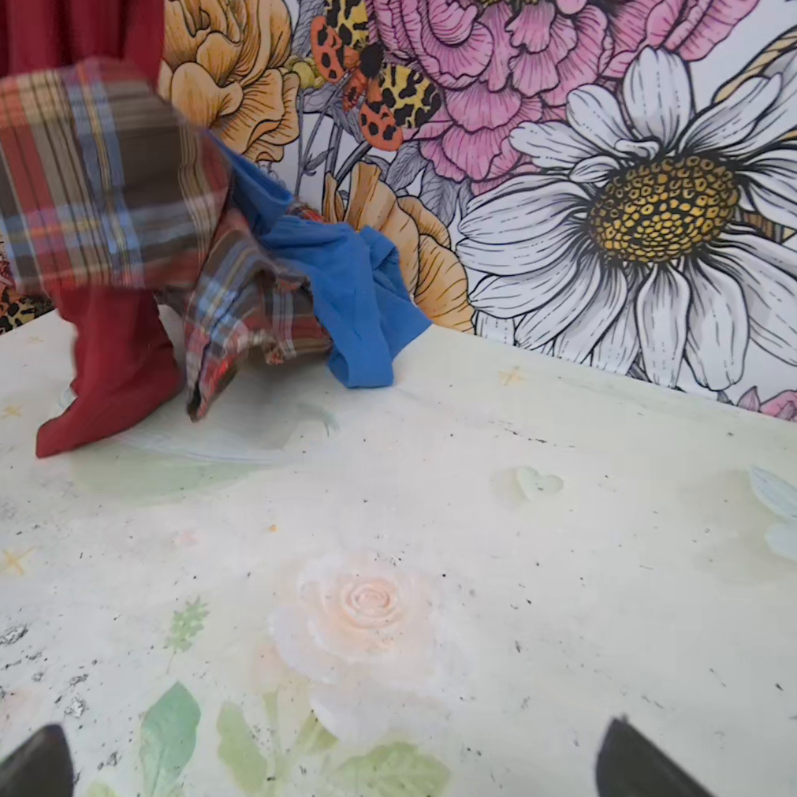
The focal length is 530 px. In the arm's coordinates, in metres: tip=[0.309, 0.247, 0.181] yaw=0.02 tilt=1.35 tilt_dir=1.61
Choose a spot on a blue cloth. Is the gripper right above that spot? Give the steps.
Blue cloth: pixel (366, 309)
Going straight down, the gripper lands: below the picture
Offset right in the picture: about 0.028 m
Offset up in the picture: about 0.404 m
Picture right, in the arm's axes = (cos(yaw), sin(yaw)) = (cos(0.02), sin(0.02)) = (1.000, 0.020)
Picture up, in the arm's axes = (-sin(yaw), cos(yaw)) = (-0.020, 1.000)
Move = offset right * picture right + offset up * picture up = 0.028 * (1.000, 0.020) + 0.404 * (-0.020, 1.000) = (0.020, 0.405) m
New position = tip + move = (0.309, 0.247) + (0.020, 0.405) = (0.329, 0.652) m
Length of the move = sqrt(0.020^2 + 0.405^2) = 0.405 m
Lined up (within 0.02 m)? 0.405 >= 0.02, so no
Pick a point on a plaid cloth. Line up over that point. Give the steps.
Plaid cloth: pixel (108, 180)
Going straight down, the gripper lands: below the picture
Offset right in the picture: about -0.123 m
Offset up in the picture: about 0.285 m
Picture right, in the arm's axes = (cos(yaw), sin(yaw)) = (cos(0.02), sin(0.02)) = (1.000, 0.020)
Picture up, in the arm's axes = (-sin(yaw), cos(yaw)) = (-0.020, 1.000)
Move = offset right * picture right + offset up * picture up = -0.123 * (1.000, 0.020) + 0.285 * (-0.020, 1.000) = (-0.129, 0.283) m
New position = tip + move = (0.309, 0.247) + (-0.129, 0.283) = (0.180, 0.530) m
Length of the move = sqrt((-0.129)^2 + 0.283^2) = 0.311 m
Lined up before moving (within 0.02 m)? 0.311 >= 0.02, so no
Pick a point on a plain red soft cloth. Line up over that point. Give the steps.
Plain red soft cloth: pixel (76, 16)
Going straight down, the gripper lands: below the picture
Offset right in the picture: about -0.138 m
Offset up in the picture: about 0.344 m
Picture right, in the arm's axes = (cos(yaw), sin(yaw)) = (cos(0.02), sin(0.02)) = (1.000, 0.020)
Picture up, in the arm's axes = (-sin(yaw), cos(yaw)) = (-0.020, 1.000)
Move = offset right * picture right + offset up * picture up = -0.138 * (1.000, 0.020) + 0.344 * (-0.020, 1.000) = (-0.145, 0.341) m
New position = tip + move = (0.309, 0.247) + (-0.145, 0.341) = (0.164, 0.588) m
Length of the move = sqrt((-0.145)^2 + 0.341^2) = 0.371 m
Lined up before moving (within 0.02 m)? 0.371 >= 0.02, so no
